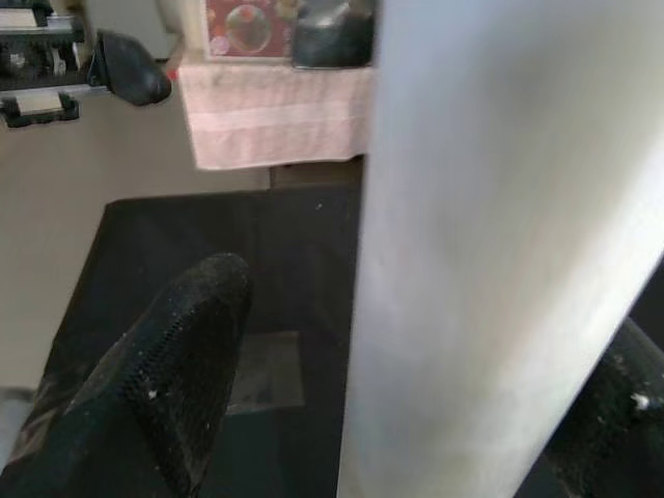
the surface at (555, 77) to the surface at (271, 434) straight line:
10.3 inches
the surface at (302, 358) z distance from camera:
11.9 inches
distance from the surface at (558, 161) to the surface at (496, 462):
1.9 inches
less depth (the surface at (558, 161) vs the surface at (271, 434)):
The surface at (558, 161)
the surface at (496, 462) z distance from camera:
2.6 inches
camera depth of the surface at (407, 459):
2.7 inches
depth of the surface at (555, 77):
1.7 inches
